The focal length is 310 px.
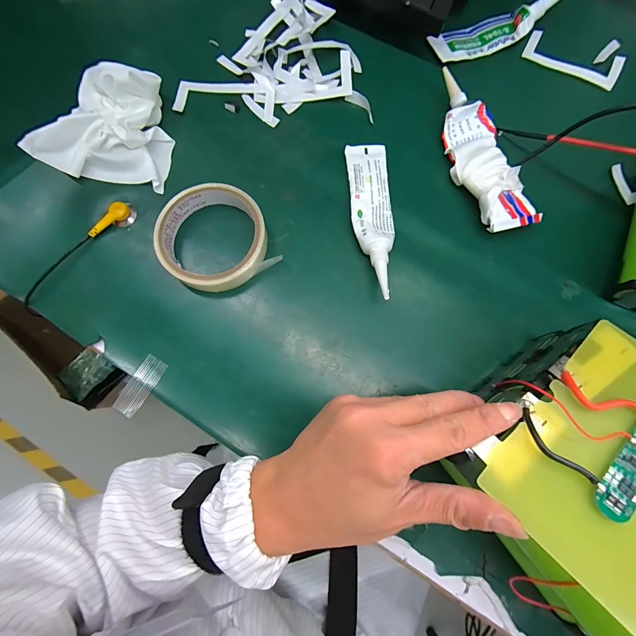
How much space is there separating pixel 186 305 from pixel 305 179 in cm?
16.2

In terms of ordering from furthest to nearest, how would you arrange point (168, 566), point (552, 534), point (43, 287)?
point (43, 287)
point (168, 566)
point (552, 534)

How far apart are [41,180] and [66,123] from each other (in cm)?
5.5

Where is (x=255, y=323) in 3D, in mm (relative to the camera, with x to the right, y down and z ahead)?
(-53, 5, 264)

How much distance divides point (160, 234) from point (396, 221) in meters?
0.207

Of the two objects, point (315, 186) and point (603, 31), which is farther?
point (603, 31)

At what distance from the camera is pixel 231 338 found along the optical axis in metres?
0.259

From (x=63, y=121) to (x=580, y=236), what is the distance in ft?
1.584

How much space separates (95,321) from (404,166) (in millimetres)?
312

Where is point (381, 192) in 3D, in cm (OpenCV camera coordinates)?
(5.8, -11.5, 28.4)

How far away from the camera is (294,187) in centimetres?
29.3

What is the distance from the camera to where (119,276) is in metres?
0.275

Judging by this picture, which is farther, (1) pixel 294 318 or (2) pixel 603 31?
(2) pixel 603 31

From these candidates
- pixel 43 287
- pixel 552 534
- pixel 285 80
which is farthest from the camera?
pixel 285 80

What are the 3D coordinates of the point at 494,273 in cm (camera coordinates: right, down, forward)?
(15.9, -4.0, 28.0)

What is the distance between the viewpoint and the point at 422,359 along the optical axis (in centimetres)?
26.2

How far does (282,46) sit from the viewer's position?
0.320 meters

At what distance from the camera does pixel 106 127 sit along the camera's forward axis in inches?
11.25

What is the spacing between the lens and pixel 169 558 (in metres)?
0.207

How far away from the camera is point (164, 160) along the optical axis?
0.295 meters

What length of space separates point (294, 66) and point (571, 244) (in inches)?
12.68

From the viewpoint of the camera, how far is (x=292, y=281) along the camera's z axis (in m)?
0.275

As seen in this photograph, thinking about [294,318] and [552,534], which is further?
[294,318]
